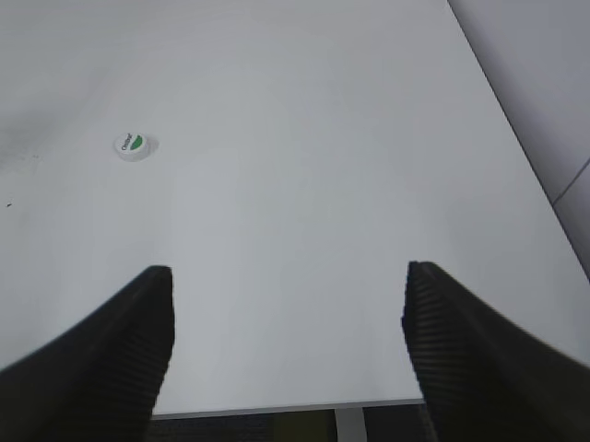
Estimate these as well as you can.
width (the white cap) (mm):
33
depth reading for the white cap (mm):
442
